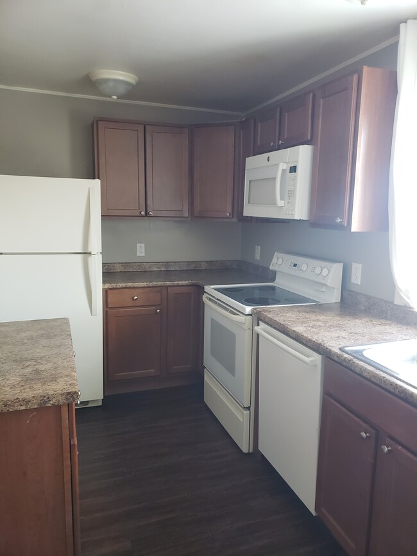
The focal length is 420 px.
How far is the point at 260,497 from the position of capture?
6.89ft

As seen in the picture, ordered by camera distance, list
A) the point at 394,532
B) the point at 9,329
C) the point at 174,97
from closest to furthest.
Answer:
the point at 394,532, the point at 9,329, the point at 174,97

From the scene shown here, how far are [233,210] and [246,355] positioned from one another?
4.48 ft

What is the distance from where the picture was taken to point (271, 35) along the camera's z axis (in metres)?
2.14

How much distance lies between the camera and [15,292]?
8.82 feet

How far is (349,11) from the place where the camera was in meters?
1.84

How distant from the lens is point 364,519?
1.52 metres

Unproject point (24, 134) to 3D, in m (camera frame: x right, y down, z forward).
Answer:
(-1.41, -1.10, 3.22)

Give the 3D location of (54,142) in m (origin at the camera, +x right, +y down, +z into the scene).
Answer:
(-1.21, -1.07, 3.30)

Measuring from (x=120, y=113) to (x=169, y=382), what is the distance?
7.30 feet

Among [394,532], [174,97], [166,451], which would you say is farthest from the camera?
[174,97]

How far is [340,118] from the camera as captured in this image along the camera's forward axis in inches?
80.9

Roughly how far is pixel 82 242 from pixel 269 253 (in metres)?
1.48

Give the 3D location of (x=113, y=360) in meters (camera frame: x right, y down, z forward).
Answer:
(-0.70, 0.61, 3.11)

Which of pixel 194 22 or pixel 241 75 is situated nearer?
pixel 194 22

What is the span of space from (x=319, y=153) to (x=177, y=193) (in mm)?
1415

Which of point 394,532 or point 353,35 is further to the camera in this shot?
point 353,35

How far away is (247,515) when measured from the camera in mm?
1979

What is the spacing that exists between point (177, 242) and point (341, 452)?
8.01ft

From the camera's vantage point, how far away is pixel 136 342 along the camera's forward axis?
3152 mm

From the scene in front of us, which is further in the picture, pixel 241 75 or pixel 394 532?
pixel 241 75

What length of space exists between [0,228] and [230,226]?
1.96 m

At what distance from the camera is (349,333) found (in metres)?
1.88
